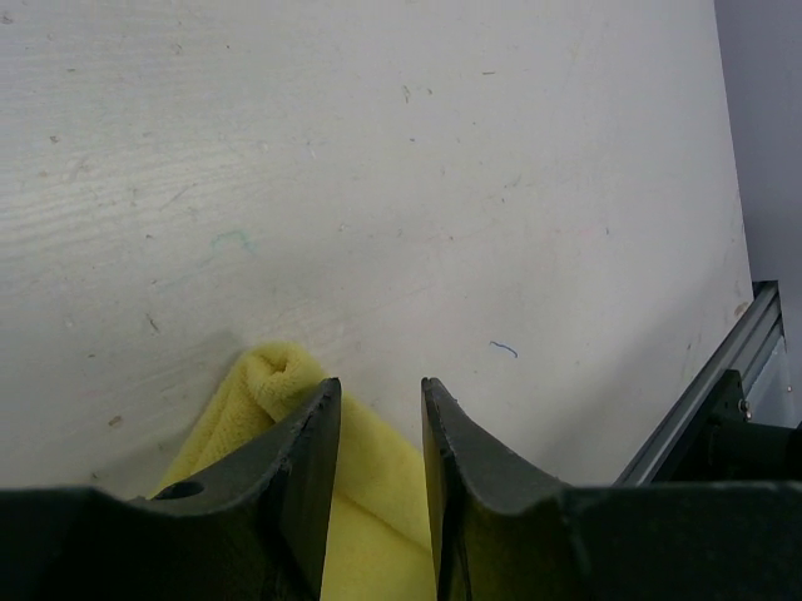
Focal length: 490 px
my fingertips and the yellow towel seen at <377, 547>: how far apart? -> 8 centimetres.
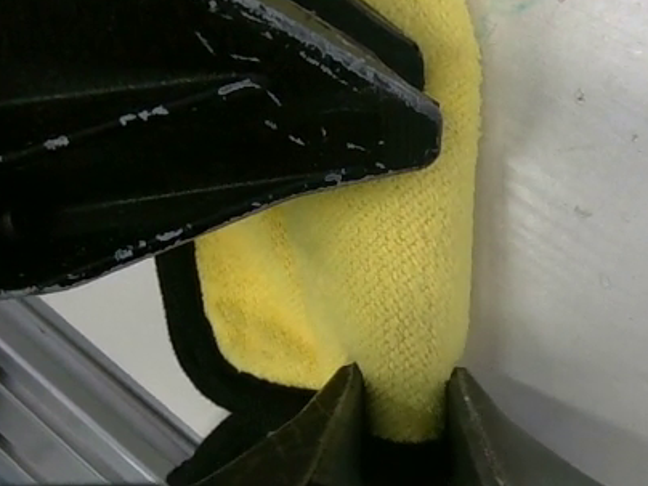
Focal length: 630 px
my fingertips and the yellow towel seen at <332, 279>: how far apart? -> 3 centimetres.
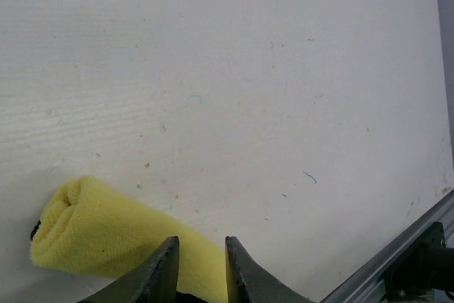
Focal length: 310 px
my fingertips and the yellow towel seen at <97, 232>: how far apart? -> 5 centimetres.
